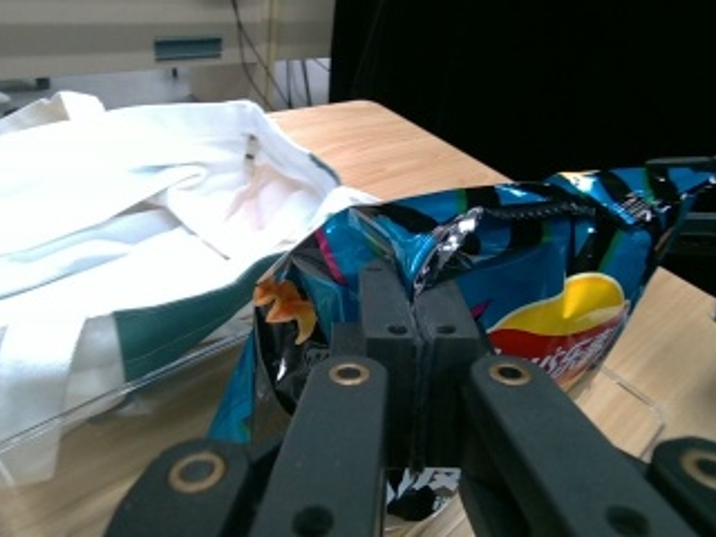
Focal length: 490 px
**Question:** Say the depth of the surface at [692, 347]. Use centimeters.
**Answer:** Maybe 40.9 centimeters.

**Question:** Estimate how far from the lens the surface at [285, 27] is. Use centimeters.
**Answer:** Estimated at 155.7 centimeters.

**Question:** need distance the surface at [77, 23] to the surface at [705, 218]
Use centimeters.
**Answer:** 144.3 centimeters

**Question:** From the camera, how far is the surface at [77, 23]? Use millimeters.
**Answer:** It's roughly 1220 millimeters from the lens.

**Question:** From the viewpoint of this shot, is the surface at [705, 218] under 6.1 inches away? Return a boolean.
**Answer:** false

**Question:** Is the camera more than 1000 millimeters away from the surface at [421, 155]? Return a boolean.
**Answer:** false

